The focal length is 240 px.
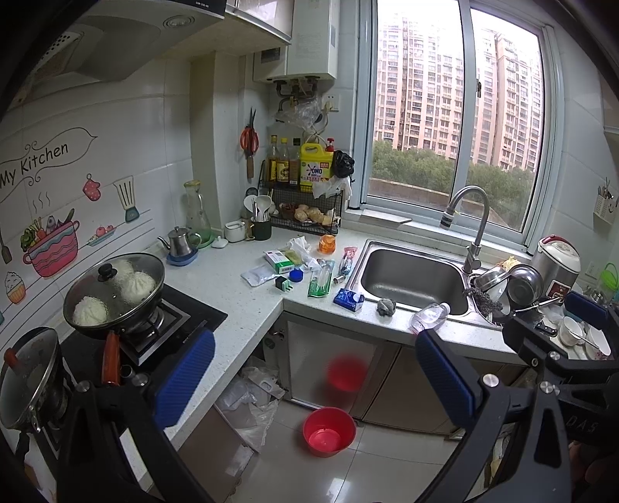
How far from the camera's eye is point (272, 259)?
0.76 meters

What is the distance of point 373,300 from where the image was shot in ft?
2.11

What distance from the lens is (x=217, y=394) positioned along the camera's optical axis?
0.41 metres

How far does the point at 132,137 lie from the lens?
20.56 inches

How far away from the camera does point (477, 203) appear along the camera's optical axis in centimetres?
88.3

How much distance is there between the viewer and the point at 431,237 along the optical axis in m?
0.93

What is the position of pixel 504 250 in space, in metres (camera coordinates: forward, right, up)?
(0.796, 0.863, 0.036)

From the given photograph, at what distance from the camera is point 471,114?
68.5cm

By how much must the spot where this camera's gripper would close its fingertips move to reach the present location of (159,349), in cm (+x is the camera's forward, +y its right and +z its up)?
(30.2, -35.0, -17.3)

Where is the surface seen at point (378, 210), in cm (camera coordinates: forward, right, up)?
(104.6, 30.7, 22.2)

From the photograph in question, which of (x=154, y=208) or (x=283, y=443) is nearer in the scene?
(x=154, y=208)

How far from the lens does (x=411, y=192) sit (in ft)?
3.24

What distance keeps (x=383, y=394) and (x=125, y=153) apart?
121.4 centimetres

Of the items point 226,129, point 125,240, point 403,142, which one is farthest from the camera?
point 403,142

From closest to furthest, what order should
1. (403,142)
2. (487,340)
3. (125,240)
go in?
(487,340)
(125,240)
(403,142)

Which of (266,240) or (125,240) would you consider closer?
(125,240)

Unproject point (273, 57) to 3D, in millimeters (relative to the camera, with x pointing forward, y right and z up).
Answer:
(655, -147, 773)

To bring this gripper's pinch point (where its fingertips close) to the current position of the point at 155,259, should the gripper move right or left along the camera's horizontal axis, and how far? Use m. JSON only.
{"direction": "left", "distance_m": 0.398}

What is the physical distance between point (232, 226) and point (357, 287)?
52.6 centimetres

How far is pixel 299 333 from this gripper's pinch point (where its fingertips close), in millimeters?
598

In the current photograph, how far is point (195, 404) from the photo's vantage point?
1.130 feet

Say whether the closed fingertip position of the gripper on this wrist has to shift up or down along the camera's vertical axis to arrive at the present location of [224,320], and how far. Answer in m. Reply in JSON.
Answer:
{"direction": "down", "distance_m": 0.120}

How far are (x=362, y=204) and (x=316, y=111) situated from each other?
0.47m

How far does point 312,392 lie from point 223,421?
18.34 inches

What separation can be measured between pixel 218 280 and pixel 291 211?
454 millimetres

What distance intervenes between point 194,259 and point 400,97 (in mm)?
1064
